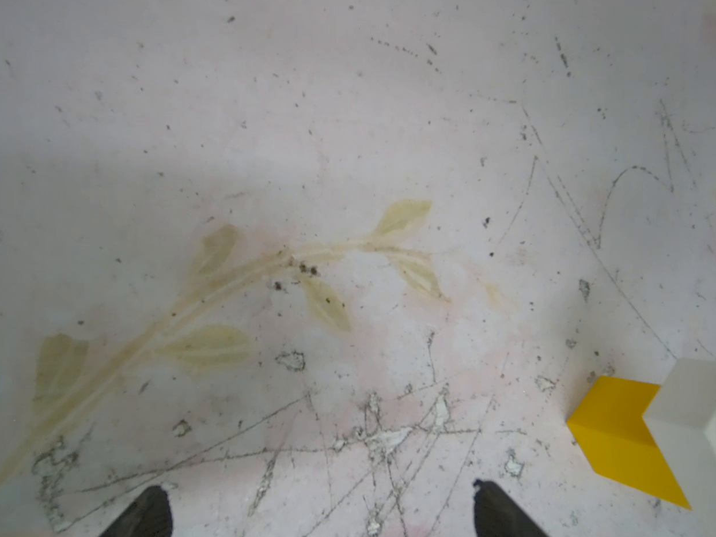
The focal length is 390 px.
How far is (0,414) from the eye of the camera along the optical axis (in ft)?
0.319

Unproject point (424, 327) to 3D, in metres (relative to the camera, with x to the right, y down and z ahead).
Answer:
(0.026, 0.023, 0.160)

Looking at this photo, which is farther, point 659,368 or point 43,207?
point 659,368

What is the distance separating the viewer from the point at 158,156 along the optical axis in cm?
12.2

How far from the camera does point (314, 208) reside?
14.4cm

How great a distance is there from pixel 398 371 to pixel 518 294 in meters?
0.070

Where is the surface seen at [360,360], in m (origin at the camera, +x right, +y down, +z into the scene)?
(0.000, 0.033, 0.147)

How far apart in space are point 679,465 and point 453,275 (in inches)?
4.13

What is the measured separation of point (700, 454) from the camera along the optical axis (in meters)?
0.144

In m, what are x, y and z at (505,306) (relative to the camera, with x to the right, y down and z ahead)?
(0.065, 0.016, 0.180)

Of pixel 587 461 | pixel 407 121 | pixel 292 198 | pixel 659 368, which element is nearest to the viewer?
pixel 292 198

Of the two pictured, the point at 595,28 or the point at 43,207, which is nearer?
the point at 43,207

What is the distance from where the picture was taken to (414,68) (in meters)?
0.170

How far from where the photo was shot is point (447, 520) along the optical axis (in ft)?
0.514

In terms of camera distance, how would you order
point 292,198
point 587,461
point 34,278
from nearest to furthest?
point 34,278
point 292,198
point 587,461

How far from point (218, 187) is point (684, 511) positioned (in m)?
0.285

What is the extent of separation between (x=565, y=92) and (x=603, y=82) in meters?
0.030

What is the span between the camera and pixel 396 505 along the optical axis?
5.80 inches

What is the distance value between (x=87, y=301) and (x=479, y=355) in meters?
0.149

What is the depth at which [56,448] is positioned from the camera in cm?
10.2

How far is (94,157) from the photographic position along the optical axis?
114 millimetres

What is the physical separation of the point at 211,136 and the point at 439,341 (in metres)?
0.114

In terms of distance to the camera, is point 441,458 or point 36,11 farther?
point 441,458
